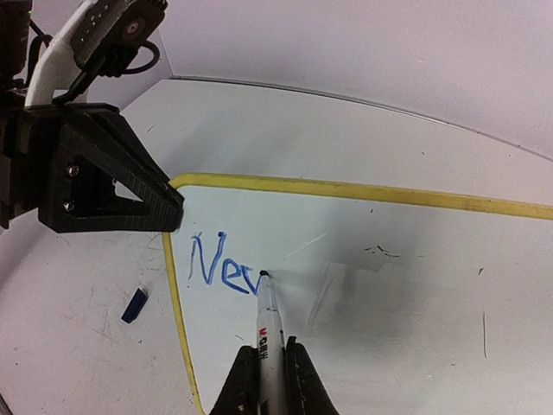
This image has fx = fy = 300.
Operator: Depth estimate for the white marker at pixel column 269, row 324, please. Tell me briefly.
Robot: The camera is 10.4cm from the white marker at pixel column 269, row 324.
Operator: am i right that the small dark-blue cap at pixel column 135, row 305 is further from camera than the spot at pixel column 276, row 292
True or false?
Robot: true
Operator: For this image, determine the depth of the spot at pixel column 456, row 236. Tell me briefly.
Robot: Roughly 11.0cm from the viewpoint.
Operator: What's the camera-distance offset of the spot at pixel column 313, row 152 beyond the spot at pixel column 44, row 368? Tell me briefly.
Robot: 17.4cm farther.
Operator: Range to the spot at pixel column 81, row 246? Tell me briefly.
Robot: The spot at pixel column 81, row 246 sits about 37.7cm away.
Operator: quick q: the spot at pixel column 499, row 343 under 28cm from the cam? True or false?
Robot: true
